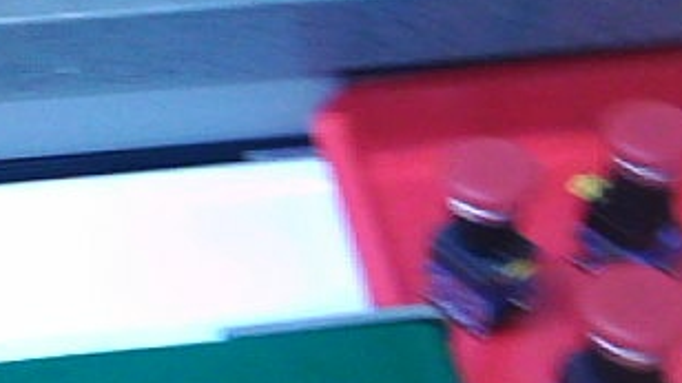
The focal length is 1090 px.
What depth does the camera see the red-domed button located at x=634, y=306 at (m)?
Around 0.358 m.
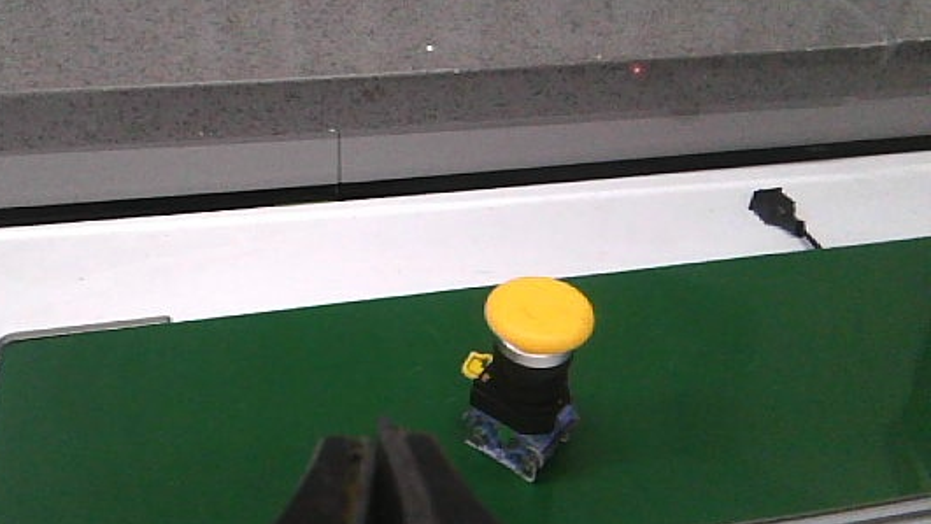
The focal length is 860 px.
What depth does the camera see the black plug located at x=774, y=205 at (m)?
Around 0.580 m.
